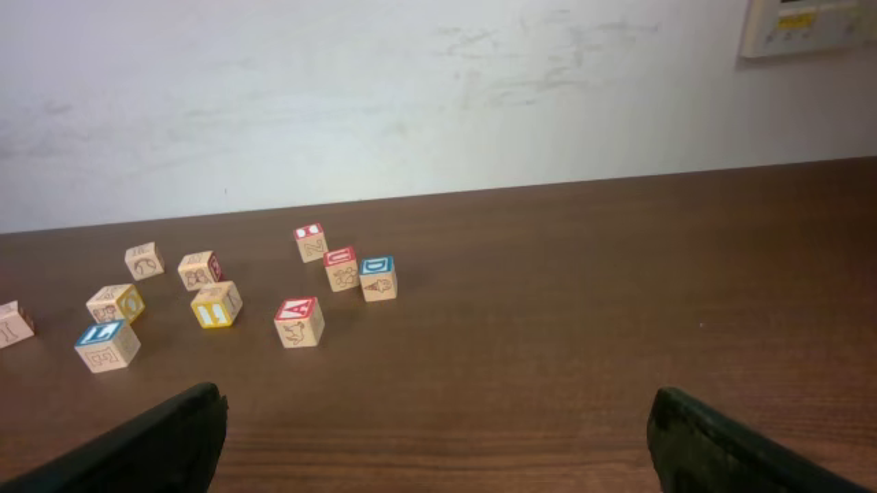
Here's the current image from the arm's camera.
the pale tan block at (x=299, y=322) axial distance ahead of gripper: 24 cm
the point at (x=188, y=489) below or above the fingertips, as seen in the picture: Below
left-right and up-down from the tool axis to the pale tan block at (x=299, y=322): Left: 11 cm, down: 14 cm
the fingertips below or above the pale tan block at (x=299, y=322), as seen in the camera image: Below
